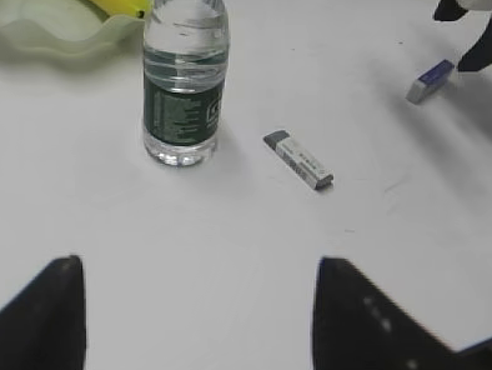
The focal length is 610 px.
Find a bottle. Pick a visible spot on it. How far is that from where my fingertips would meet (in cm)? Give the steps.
Where the fingertips would meet: pixel (198, 318), depth ≈ 12.0 cm
Bottle: pixel (185, 66), depth ≈ 39.8 cm
Forward = object depth - fingertip depth = 39.8 - 12.0 = 27.8 cm
Right of the fingertips ≈ -0.2 cm
Down from the fingertips ≈ -8.1 cm
Distance = √(forward² + right² + down²) = √(27.8² + (-0.2)² + (-8.1)²) = 29.0 cm
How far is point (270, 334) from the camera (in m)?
0.380
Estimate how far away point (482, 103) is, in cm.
53.6
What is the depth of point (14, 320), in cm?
9.1
